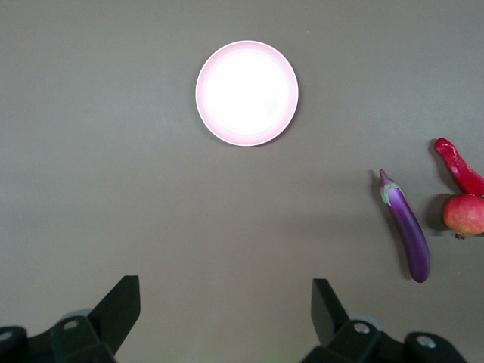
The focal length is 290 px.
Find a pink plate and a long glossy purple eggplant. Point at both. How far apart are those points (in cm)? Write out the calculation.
Pink plate: at (246, 92), depth ~ 57.7 cm
Long glossy purple eggplant: at (392, 194), depth ~ 56.0 cm
Difference in the image plane ~ 34.4 cm
Depth difference = 57.7 - 56.0 = 1.7 cm
Total distance = sqrt(difference in the image plane**2 + depth difference**2) = sqrt(34.4**2 + 1.7**2) = 34.4 cm
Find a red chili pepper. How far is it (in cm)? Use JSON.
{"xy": [467, 179], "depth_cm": 56.1}
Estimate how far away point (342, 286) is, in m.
0.629
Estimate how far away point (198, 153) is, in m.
0.606
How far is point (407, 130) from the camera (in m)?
0.578
